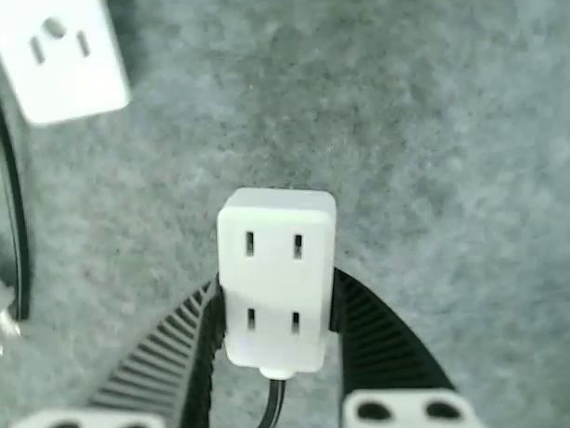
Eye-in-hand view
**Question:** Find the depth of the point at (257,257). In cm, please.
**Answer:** The point at (257,257) sits about 11.1 centimetres away.

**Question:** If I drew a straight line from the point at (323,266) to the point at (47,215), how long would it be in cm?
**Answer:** Looks like 10.9 centimetres.

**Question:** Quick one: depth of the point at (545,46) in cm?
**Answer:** Around 15.0 centimetres.

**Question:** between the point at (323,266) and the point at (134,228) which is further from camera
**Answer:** The point at (134,228), by depth.

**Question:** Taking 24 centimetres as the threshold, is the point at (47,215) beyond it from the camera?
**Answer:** No

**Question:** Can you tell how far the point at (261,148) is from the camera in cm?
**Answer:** The point at (261,148) sits about 15.4 centimetres away.

